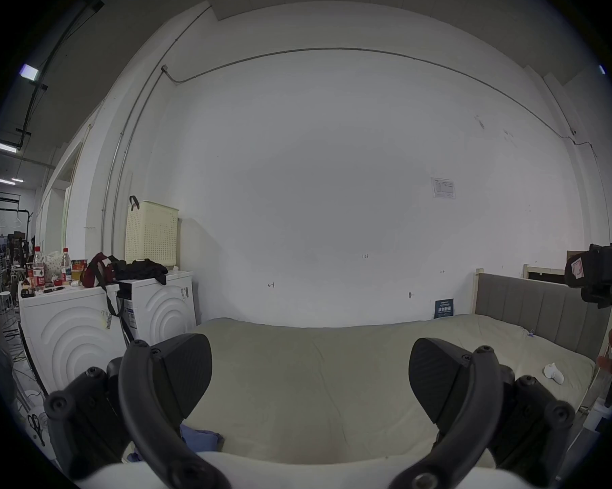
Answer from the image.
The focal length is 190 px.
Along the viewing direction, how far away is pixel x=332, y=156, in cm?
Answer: 130.0 centimetres
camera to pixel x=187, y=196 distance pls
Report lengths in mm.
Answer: 1412 millimetres
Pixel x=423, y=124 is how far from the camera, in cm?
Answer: 123.2 centimetres
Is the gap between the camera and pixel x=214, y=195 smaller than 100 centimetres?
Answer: no
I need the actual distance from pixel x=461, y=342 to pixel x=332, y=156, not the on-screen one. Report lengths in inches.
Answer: 56.8 inches
